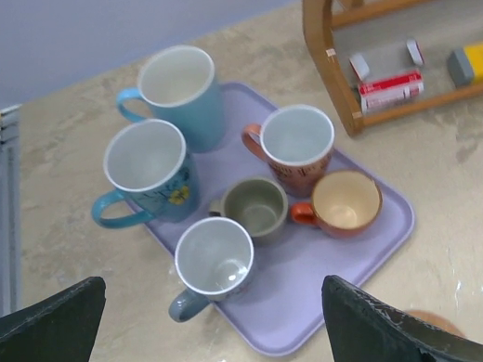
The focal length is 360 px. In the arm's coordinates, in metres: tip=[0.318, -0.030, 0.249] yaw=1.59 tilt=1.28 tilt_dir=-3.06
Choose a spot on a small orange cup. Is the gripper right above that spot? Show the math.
Small orange cup: pixel (344, 206)
Spot straight below the gripper: (271, 349)
Error right in the image ≈ 0.085 m
Error up in the image ≈ 0.136 m
Image right, in the arm's axes = (cos(yaw), sin(yaw)) = (cos(1.59), sin(1.59)) = (-0.019, 1.000)
Image up, in the arm's axes = (-sin(yaw), cos(yaw)) = (-1.000, -0.019)
Move = error right × image right + error up × image up = 0.085 × (-0.019, 1.000) + 0.136 × (-1.000, -0.019) = (-0.138, 0.082) m
Goal = tip + move = (0.318, -0.030) + (-0.138, 0.082) = (0.180, 0.052) m
Length of the move = √((-0.138)² + 0.082²) = 0.161 m
Lined up (within 0.02 m)? 0.161 ≥ 0.02, so no
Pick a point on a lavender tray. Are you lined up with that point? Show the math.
Lavender tray: pixel (278, 316)
Spot straight below the gripper: (271, 349)
Error right in the image ≈ 0.009 m
Error up in the image ≈ 0.032 m
Image right, in the arm's axes = (cos(yaw), sin(yaw)) = (cos(1.59), sin(1.59)) = (-0.019, 1.000)
Image up, in the arm's axes = (-sin(yaw), cos(yaw)) = (-1.000, -0.019)
Move = error right × image right + error up × image up = 0.009 × (-0.019, 1.000) + 0.032 × (-1.000, -0.019) = (-0.032, 0.008) m
Goal = tip + move = (0.318, -0.030) + (-0.032, 0.008) = (0.286, -0.022) m
Length of the move = √((-0.032)² + 0.008²) = 0.033 m
Lined up (within 0.02 m)? 0.033 ≥ 0.02, so no
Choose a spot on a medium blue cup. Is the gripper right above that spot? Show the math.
Medium blue cup: pixel (150, 169)
Spot straight below the gripper: (271, 349)
Error right in the image ≈ -0.116 m
Error up in the image ≈ 0.180 m
Image right, in the arm's axes = (cos(yaw), sin(yaw)) = (cos(1.59), sin(1.59)) = (-0.019, 1.000)
Image up, in the arm's axes = (-sin(yaw), cos(yaw)) = (-1.000, -0.019)
Move = error right × image right + error up × image up = -0.116 × (-0.019, 1.000) + 0.180 × (-1.000, -0.019) = (-0.178, -0.119) m
Goal = tip + move = (0.318, -0.030) + (-0.178, -0.119) = (0.140, -0.149) m
Length of the move = √((-0.178)² + (-0.119)²) = 0.214 m
Lined up (within 0.02 m)? 0.214 ≥ 0.02, so no
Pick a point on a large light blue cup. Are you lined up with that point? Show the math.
Large light blue cup: pixel (178, 88)
Spot straight below the gripper: (271, 349)
Error right in the image ≈ -0.089 m
Error up in the image ≈ 0.290 m
Image right, in the arm's axes = (cos(yaw), sin(yaw)) = (cos(1.59), sin(1.59)) = (-0.019, 1.000)
Image up, in the arm's axes = (-sin(yaw), cos(yaw)) = (-1.000, -0.019)
Move = error right × image right + error up × image up = -0.089 × (-0.019, 1.000) + 0.290 × (-1.000, -0.019) = (-0.288, -0.095) m
Goal = tip + move = (0.318, -0.030) + (-0.288, -0.095) = (0.030, -0.125) m
Length of the move = √((-0.288)² + (-0.095)²) = 0.303 m
Lined up (within 0.02 m)? 0.303 ≥ 0.02, so no
